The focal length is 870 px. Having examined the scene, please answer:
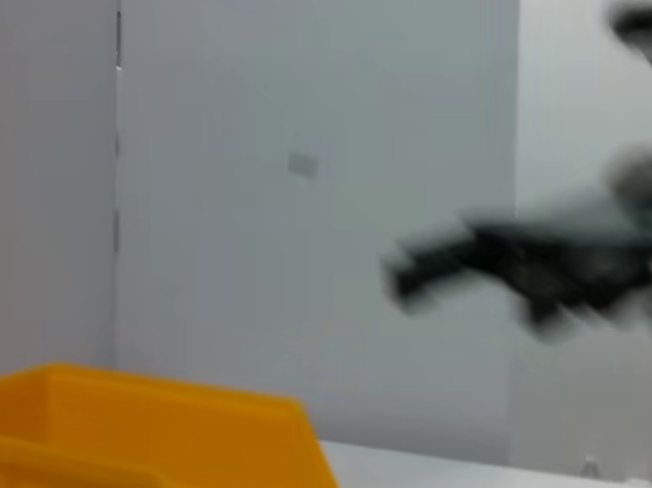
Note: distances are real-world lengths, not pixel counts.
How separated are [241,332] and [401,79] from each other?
0.293 metres

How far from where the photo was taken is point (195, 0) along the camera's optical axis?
0.856 meters

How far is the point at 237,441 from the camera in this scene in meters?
0.499

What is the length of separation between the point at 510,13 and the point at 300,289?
12.75 inches

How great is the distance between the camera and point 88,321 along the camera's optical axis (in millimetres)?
839

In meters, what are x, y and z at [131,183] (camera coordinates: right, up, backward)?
(-0.199, 0.062, -0.883)

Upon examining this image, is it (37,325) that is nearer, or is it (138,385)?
(138,385)

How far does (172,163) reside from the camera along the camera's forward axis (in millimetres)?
873

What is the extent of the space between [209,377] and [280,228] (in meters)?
0.167

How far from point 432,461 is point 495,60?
362mm

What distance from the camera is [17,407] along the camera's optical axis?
1.749 ft

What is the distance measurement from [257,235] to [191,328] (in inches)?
4.62

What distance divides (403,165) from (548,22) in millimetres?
1673

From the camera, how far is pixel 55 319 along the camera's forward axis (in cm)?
77.0

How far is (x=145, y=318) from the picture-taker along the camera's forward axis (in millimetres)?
888

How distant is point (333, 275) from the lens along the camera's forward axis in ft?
2.773

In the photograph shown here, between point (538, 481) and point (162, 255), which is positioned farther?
point (162, 255)

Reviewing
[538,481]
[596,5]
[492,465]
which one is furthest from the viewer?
[596,5]

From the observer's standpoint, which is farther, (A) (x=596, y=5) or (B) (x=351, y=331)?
(A) (x=596, y=5)

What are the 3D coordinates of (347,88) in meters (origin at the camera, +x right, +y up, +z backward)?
(0.021, 0.150, -0.832)

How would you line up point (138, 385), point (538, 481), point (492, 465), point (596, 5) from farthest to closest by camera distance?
point (596, 5), point (492, 465), point (538, 481), point (138, 385)

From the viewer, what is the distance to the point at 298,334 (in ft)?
2.805

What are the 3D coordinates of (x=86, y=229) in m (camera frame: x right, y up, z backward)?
(-0.231, 0.014, -0.832)
